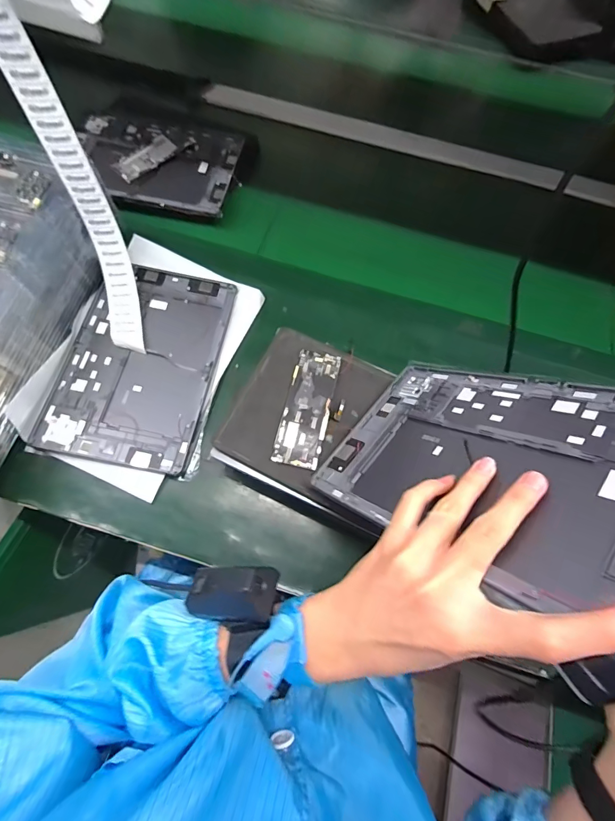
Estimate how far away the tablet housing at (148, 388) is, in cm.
47.0
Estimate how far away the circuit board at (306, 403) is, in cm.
39.6
